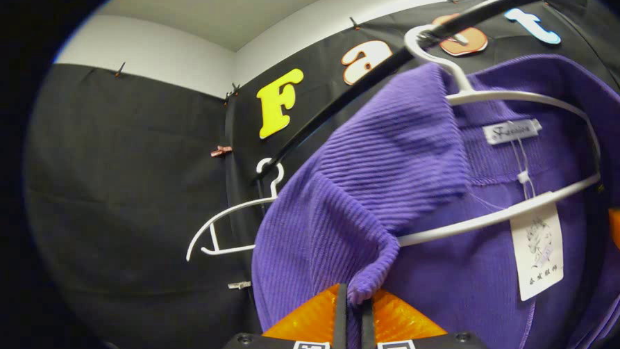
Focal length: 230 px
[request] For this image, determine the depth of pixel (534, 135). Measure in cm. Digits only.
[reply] 10.4
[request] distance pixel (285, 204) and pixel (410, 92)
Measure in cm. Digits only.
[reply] 12.2
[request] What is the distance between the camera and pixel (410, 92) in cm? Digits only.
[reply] 12.1
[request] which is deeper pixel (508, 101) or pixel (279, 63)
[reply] pixel (279, 63)
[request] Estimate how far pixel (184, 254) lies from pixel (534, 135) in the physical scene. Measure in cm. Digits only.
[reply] 107.4
